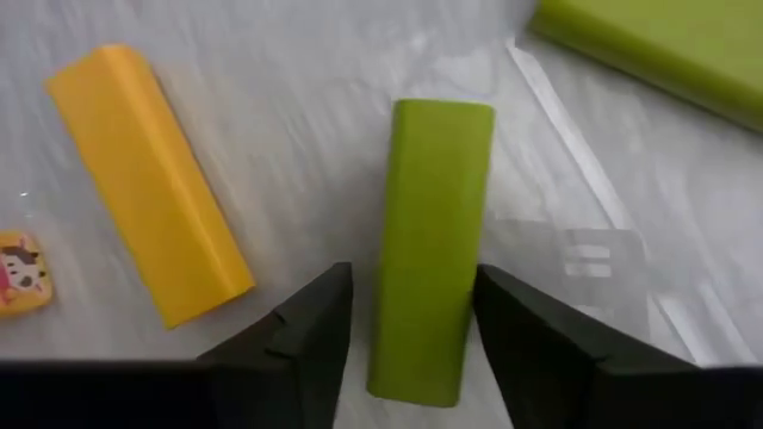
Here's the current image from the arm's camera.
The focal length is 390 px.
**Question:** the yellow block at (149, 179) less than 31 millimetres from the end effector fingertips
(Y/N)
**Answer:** N

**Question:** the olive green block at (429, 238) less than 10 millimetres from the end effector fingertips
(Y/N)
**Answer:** N

